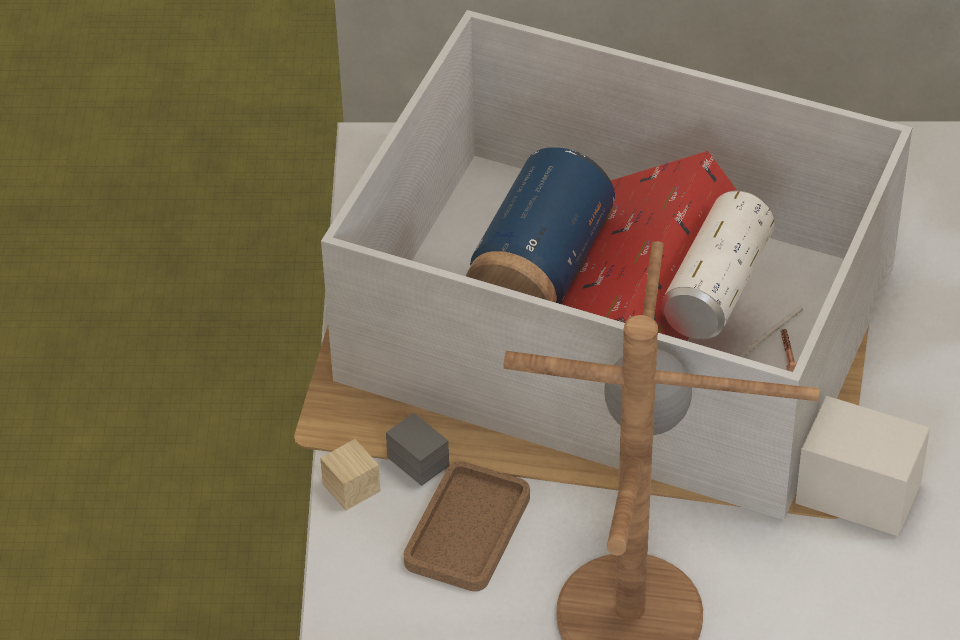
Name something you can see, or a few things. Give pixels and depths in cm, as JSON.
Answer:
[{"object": "can", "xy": [718, 265], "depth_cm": 215.4}, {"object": "box", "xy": [862, 465], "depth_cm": 214.0}]

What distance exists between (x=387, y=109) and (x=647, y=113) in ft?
1.436

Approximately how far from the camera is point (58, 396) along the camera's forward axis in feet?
11.576

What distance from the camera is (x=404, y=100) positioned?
271.2 centimetres

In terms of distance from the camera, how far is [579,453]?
2239 mm

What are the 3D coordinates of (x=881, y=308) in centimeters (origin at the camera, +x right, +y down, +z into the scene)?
(34.6, -1.0, 235.2)

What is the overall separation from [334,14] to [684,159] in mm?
1817

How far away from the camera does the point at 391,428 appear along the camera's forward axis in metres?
2.225

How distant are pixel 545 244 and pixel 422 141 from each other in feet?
0.659

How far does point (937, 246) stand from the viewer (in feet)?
7.877

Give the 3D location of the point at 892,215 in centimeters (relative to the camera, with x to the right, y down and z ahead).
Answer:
(34.6, -8.8, 228.7)

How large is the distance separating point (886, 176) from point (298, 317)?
1.515 m

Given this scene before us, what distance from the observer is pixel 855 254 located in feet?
7.079

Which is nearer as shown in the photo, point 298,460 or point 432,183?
point 432,183

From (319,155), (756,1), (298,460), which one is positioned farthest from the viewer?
(319,155)

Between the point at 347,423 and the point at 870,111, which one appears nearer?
the point at 347,423

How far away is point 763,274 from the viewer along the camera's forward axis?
2.374 m

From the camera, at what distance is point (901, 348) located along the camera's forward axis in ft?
7.613
